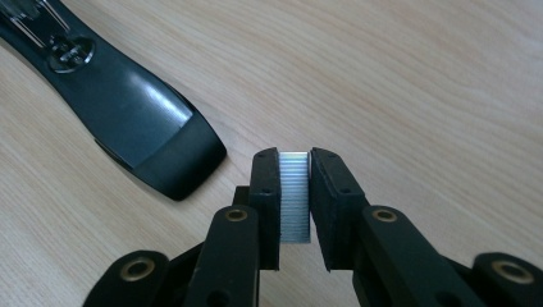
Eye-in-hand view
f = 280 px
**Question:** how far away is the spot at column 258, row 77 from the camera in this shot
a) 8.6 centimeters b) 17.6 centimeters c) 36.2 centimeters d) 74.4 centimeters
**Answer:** b) 17.6 centimeters

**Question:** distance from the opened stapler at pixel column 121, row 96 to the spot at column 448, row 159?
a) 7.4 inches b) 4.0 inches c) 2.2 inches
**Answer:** a) 7.4 inches

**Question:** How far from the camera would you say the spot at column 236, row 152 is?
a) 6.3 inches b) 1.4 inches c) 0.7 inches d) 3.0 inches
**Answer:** a) 6.3 inches

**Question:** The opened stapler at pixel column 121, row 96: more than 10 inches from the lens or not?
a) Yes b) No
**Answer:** b) No

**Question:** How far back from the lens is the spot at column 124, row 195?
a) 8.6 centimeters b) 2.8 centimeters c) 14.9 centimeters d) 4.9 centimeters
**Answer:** c) 14.9 centimeters

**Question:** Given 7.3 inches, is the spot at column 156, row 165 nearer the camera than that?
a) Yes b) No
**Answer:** a) Yes

